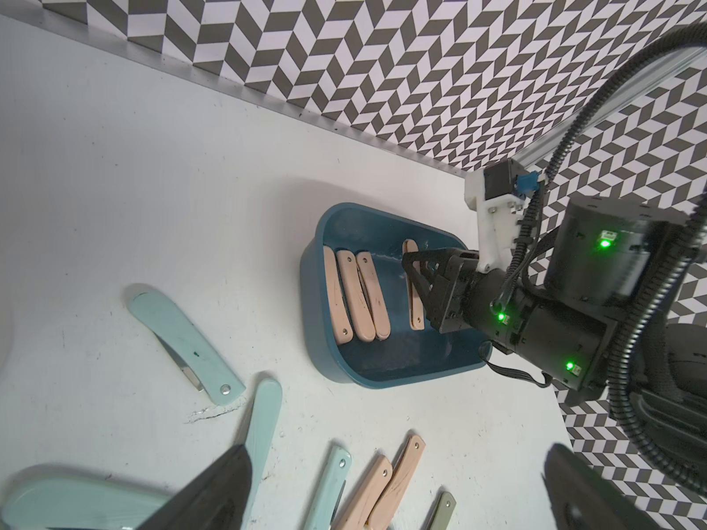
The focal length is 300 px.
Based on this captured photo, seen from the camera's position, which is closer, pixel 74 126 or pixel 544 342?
pixel 544 342

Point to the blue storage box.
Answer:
(394,373)

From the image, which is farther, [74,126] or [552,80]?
[552,80]

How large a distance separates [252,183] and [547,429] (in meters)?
0.616

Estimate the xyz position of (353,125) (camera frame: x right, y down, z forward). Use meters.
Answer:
(0.005, -0.196, 0.463)

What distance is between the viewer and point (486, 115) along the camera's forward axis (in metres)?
0.517

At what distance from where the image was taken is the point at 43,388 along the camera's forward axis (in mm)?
190

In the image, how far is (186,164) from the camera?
289mm

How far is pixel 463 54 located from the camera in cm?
39.4

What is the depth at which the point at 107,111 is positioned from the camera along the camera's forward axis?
10.54 inches

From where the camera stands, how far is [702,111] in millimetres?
451

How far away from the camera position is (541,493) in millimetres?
429

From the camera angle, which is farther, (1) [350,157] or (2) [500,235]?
(1) [350,157]

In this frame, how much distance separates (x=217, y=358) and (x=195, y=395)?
0.028 m

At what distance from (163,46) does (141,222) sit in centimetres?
17.5

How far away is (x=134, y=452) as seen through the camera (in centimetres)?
19.9

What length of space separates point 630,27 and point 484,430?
23.43 inches

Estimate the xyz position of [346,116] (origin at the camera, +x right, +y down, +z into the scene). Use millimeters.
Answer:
(-6, -198, 443)
